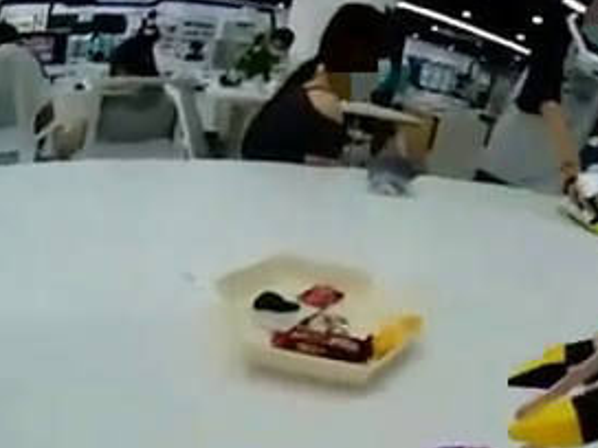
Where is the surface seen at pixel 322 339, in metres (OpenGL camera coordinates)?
(0.020, -0.107, -0.427)

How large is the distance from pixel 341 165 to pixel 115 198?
0.649 meters

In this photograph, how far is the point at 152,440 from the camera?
30.5cm

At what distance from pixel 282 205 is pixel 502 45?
17.517 ft

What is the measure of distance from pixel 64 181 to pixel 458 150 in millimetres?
4341

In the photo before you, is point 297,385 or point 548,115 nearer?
point 297,385

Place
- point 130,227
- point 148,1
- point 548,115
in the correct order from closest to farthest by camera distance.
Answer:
point 130,227, point 548,115, point 148,1

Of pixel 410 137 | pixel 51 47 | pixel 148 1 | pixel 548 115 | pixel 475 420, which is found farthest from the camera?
pixel 148 1

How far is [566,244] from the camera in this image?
925 mm

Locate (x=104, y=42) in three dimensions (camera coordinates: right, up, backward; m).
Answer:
(-2.792, 2.538, -5.740)

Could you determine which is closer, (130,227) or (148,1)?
(130,227)

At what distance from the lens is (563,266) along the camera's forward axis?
775 mm

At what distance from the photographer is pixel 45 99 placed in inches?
66.62

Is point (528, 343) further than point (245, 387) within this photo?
Yes

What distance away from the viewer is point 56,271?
0.520 meters

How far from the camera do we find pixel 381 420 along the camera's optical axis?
0.353m

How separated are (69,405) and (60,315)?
137 millimetres

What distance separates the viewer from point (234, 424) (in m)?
0.333

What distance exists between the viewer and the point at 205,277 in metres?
0.551

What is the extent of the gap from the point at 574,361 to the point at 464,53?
18.396 feet

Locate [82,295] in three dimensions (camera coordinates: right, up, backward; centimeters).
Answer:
(-24.5, -6.7, -47.8)

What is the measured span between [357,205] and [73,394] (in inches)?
26.41

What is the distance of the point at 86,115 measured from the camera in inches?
66.93
